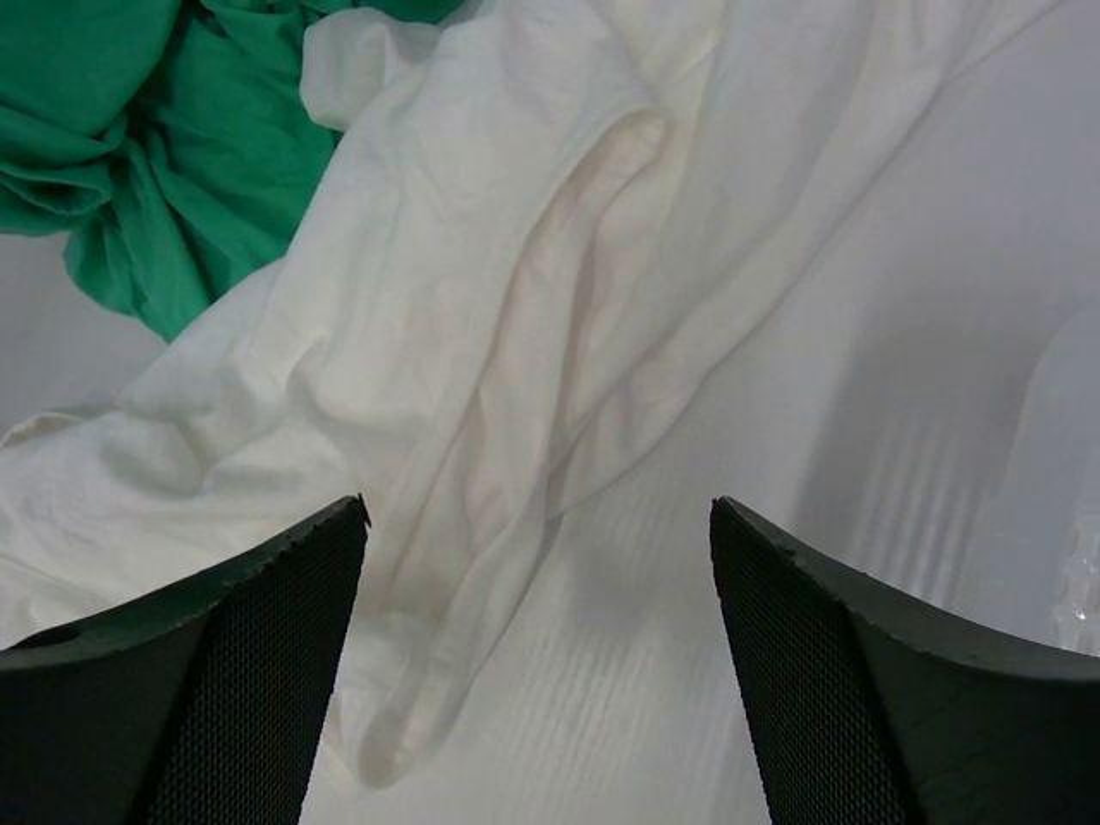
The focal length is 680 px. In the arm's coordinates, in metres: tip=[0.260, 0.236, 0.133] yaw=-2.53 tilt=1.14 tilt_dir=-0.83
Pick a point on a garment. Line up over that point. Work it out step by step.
Garment: at (478, 330)
Where the gripper would land: (620, 544)
Error right in the picture ~ -0.043 m
Error up in the picture ~ 0.076 m
Picture right, in the arm's axes = (cos(yaw), sin(yaw)) = (cos(-2.53), sin(-2.53)) = (-0.819, -0.574)
Picture up, in the arm's axes = (-sin(yaw), cos(yaw)) = (0.574, -0.819)
Move = error right * picture right + error up * picture up = -0.043 * (-0.819, -0.574) + 0.076 * (0.574, -0.819) = (0.079, -0.038) m
Goal = tip + move = (0.260, 0.236) + (0.079, -0.038) = (0.339, 0.198) m
Length of the move = sqrt(0.079**2 + (-0.038)**2) = 0.088 m
Lined up before moving (within 0.02 m)? 0.088 >= 0.02, so no
